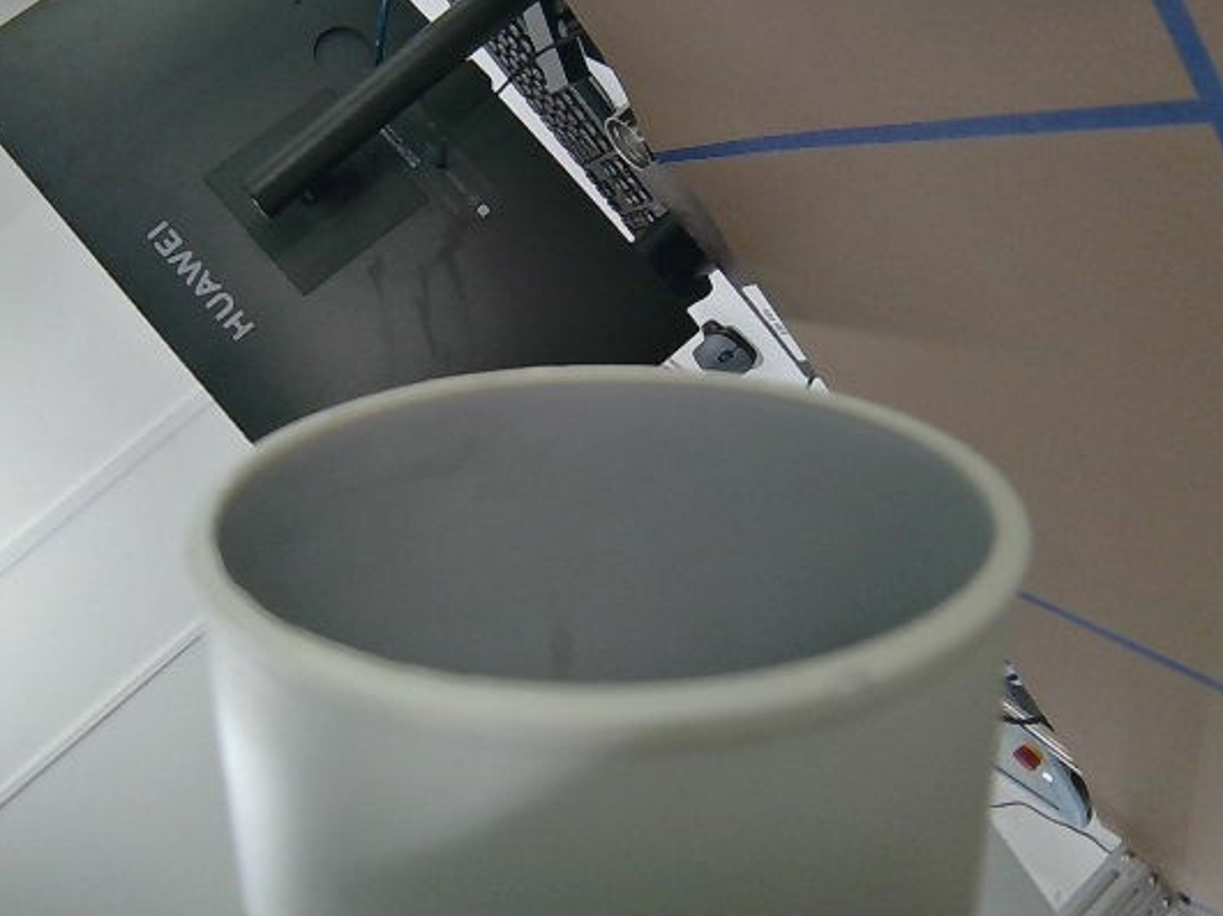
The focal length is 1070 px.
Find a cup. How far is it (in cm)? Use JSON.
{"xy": [594, 640], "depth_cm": 15.0}
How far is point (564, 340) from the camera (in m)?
0.801
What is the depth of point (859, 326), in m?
0.679
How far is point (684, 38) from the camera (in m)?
0.603
